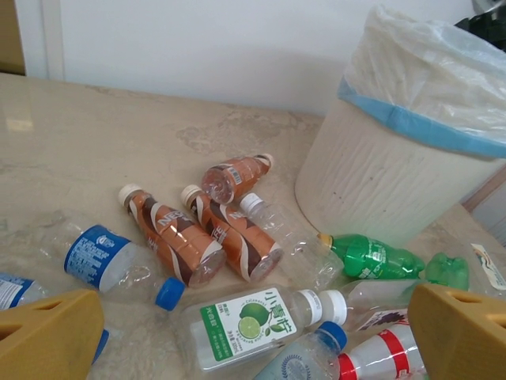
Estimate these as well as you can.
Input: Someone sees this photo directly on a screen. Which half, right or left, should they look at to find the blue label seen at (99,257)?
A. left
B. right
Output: A.
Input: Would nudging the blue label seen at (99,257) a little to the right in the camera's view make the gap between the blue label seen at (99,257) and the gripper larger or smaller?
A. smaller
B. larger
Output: A.
